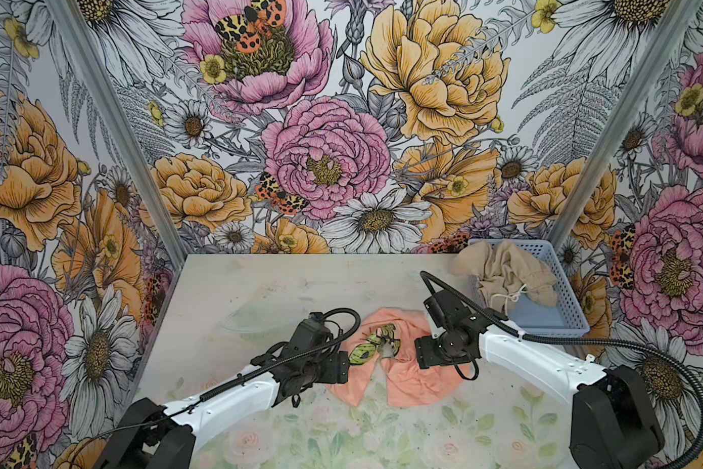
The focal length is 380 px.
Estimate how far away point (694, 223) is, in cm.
74.9
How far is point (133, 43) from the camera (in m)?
0.81
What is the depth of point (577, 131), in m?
0.96
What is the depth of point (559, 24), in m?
0.79
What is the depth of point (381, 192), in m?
1.09
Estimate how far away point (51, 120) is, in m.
0.73
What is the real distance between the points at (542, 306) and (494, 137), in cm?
49.1
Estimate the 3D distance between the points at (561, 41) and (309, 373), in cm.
86.8
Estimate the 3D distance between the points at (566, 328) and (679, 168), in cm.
44.7
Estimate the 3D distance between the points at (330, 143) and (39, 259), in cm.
67.2
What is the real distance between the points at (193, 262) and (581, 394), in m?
1.11
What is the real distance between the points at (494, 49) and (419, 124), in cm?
21.5
